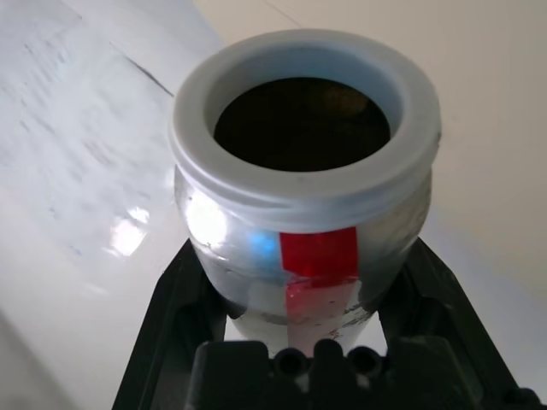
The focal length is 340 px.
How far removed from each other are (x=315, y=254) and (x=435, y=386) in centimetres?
3.1

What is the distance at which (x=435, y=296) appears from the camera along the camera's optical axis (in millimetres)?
79

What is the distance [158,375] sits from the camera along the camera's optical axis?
0.066 m

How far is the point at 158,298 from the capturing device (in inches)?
3.16

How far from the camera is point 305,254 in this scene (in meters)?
0.059

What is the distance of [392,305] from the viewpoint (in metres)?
0.088

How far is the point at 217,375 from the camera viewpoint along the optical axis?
61mm

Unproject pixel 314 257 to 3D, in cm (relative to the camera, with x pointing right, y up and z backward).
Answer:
(0.7, -0.9, -5.9)

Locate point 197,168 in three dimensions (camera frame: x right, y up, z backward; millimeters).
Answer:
(-13, 6, -55)

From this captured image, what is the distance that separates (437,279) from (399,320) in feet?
0.047

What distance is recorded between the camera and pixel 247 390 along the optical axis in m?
0.058

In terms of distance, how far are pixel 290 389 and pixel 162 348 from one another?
0.029 meters

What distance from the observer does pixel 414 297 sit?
8.1 cm

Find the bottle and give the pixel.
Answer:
(303, 171)
